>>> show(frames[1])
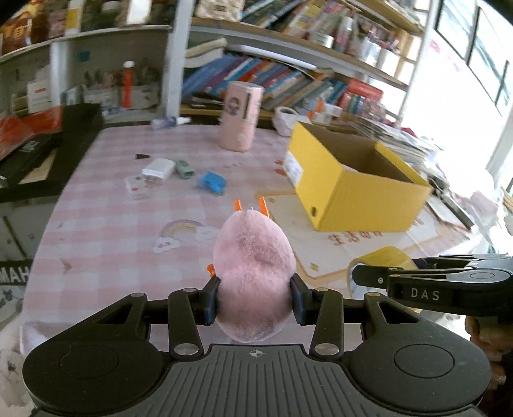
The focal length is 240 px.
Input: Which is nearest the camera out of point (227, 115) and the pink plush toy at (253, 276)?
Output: the pink plush toy at (253, 276)
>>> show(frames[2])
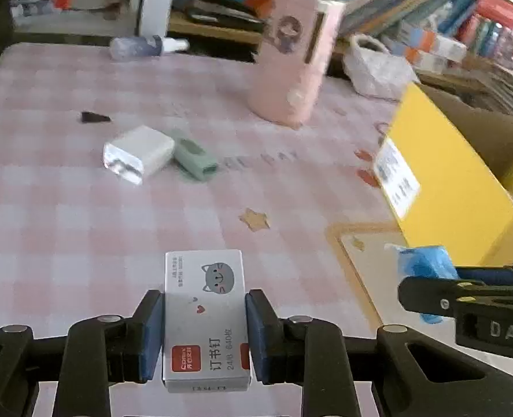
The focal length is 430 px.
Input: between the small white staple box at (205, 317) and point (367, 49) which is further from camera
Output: point (367, 49)
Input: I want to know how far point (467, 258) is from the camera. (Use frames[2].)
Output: 0.320 m
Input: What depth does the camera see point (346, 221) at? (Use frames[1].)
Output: 0.387 m
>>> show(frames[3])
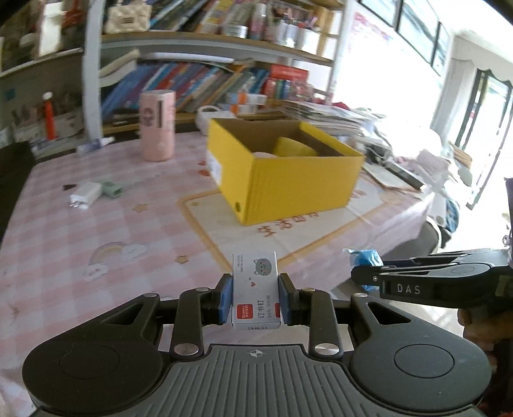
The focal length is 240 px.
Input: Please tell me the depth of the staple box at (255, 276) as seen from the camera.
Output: 0.138 m
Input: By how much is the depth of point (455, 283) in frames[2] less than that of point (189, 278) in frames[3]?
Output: 0.106 m
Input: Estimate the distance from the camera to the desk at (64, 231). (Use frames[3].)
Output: 0.299 m
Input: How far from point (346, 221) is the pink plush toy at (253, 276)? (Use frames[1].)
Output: 0.312 m
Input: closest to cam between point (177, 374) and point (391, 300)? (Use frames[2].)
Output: point (177, 374)
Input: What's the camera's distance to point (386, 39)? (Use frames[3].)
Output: 1.264 m
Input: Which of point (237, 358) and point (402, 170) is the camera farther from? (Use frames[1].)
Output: point (402, 170)
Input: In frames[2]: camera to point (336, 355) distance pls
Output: 0.085 m
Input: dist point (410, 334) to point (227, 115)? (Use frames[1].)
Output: 0.550 m
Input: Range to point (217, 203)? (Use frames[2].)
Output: 0.378 m
